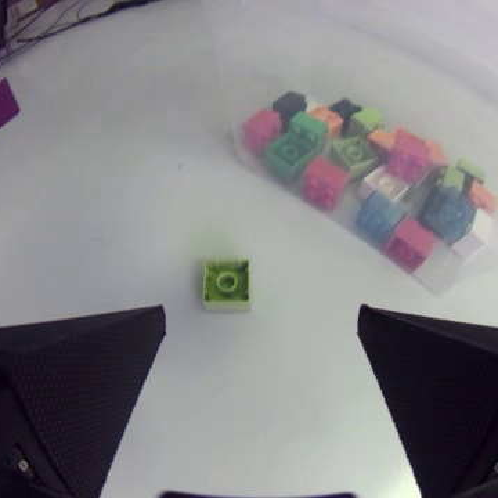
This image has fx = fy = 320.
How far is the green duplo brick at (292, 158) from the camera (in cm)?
24.8
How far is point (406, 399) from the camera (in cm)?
7.0
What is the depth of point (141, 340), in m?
0.083
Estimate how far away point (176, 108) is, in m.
0.339
